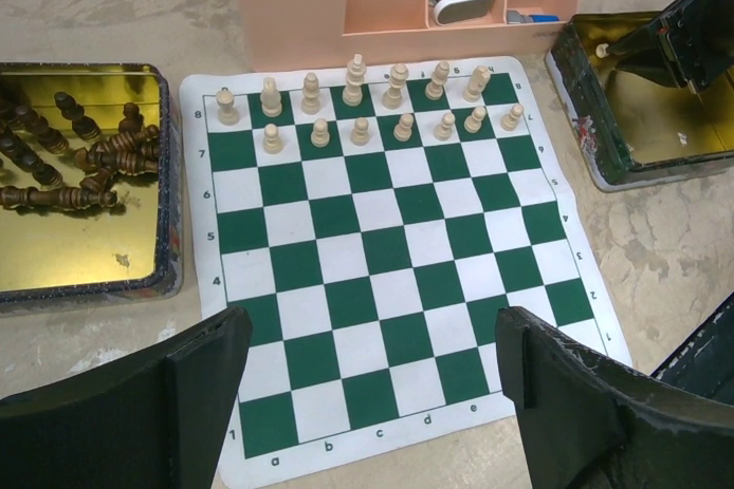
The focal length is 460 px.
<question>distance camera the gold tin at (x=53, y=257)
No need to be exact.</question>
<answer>33 cm</answer>
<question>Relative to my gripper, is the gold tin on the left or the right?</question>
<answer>left</answer>
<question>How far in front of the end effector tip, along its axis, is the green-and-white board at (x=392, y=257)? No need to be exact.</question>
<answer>16 cm</answer>
